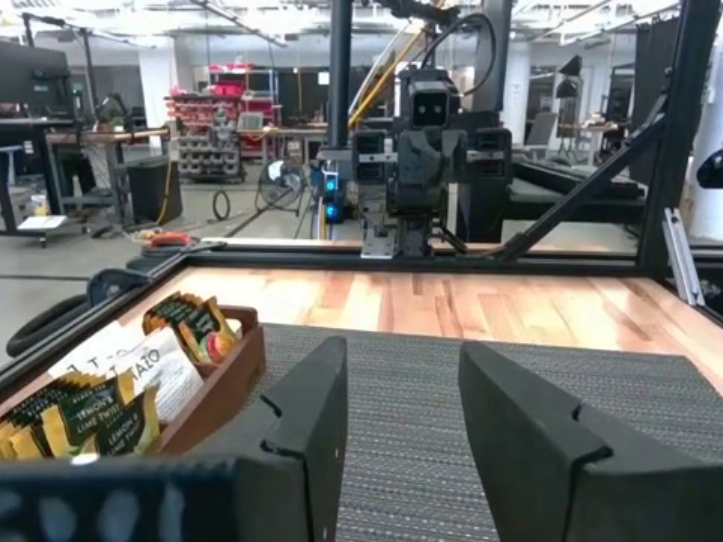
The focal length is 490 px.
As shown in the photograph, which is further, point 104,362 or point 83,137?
point 83,137

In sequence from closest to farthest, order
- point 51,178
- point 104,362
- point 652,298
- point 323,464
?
point 323,464
point 104,362
point 652,298
point 51,178

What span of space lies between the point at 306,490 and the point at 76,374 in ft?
0.859

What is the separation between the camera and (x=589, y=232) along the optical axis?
0.701 metres

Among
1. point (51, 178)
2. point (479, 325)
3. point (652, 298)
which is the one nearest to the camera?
point (479, 325)

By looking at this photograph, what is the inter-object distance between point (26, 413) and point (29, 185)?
12.539 ft

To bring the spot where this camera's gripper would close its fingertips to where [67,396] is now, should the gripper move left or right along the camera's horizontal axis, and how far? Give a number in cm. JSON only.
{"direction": "left", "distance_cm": 16.7}

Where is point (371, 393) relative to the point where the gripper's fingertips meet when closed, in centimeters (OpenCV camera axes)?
(-0.4, 7.2, 25.5)

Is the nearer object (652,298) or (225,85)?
(652,298)

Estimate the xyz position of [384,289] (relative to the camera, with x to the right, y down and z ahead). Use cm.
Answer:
(2.6, 2.1, 53.4)

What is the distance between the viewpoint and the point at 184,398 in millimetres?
313

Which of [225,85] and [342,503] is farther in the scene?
[225,85]

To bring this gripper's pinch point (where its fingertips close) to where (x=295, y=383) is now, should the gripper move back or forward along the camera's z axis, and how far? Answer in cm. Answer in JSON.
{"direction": "back", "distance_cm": 2.8}

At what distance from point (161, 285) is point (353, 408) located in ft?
1.018

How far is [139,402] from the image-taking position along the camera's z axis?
278 millimetres

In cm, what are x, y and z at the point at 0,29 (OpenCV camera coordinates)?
(-287.8, -192.9, 389.5)

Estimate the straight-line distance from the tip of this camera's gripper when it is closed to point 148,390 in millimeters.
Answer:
229

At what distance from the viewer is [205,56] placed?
419.3cm

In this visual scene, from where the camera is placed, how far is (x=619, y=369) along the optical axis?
1.283 ft

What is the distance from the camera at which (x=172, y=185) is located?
142.46 inches

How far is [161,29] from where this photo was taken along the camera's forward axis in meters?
4.086

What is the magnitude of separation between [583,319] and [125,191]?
358.8 centimetres

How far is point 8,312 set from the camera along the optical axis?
2.310 meters

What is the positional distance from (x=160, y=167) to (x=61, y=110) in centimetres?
79.1

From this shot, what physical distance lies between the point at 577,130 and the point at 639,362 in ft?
11.410

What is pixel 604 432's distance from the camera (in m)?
0.066

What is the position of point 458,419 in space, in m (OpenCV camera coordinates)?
(0.067, 0.103, 0.337)
